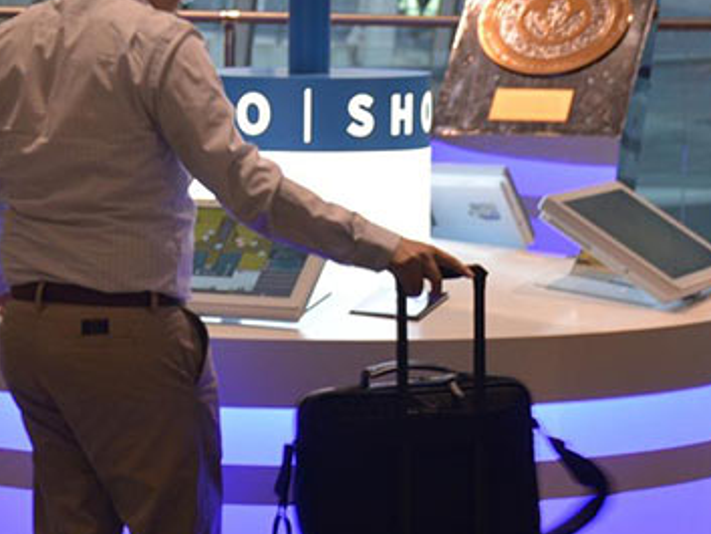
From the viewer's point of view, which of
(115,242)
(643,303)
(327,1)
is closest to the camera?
(115,242)

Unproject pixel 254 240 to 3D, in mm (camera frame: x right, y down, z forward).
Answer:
(-182, -47, 3888)

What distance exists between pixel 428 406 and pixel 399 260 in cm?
23

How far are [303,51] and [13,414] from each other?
127 centimetres

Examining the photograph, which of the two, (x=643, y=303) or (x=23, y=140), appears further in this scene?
(x=643, y=303)

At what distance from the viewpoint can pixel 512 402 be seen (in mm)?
3212

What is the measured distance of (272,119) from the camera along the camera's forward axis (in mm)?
4263

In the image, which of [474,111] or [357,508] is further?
[474,111]

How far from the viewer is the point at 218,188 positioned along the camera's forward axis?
3.13 metres

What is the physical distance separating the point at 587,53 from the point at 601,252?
191 centimetres

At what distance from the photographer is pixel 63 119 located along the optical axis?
10.4 ft

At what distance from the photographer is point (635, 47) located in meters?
5.72

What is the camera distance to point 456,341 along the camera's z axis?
3.50 m

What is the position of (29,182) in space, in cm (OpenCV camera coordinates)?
(-49, -13, 321)

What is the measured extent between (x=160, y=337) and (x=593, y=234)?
1.09 m

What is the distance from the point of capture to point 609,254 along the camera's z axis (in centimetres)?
392

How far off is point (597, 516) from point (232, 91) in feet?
3.95

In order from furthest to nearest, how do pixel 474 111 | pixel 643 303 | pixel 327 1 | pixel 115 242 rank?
pixel 474 111, pixel 327 1, pixel 643 303, pixel 115 242

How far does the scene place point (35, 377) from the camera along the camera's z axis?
321 cm

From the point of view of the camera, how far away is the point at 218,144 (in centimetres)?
311

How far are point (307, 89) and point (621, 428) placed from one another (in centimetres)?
104

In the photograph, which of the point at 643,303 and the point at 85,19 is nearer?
the point at 85,19

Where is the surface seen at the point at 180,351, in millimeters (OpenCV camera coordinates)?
(-260, 126, 3184)
